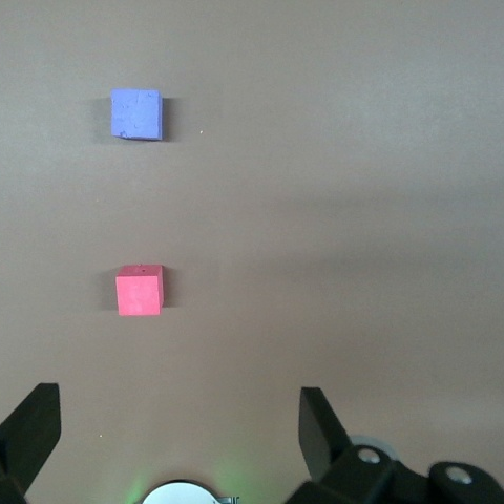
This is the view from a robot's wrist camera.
Reaching the purple-blue cube at [135, 107] means the fingers travel 0.081 meters to the left, 0.222 meters up and 0.380 meters forward.
The sideways correction needed to align the end effector with the pinkish-red cube at [138, 280] is 0.087 meters to the left.
The remaining forward travel before the fingers are even with the pinkish-red cube at [138, 280] is 0.414 meters.
